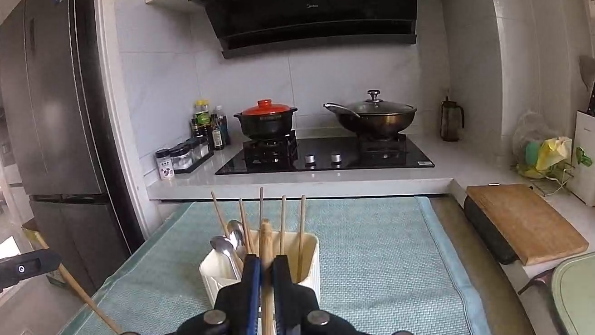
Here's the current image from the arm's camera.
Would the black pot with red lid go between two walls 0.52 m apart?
yes
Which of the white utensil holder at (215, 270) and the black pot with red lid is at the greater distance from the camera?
That's the black pot with red lid.
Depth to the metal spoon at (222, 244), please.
Looks like 0.448 m.
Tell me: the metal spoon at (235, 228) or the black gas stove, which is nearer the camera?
The metal spoon sits closer.
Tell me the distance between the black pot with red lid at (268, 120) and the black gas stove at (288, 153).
Best guess: 0.149 m.
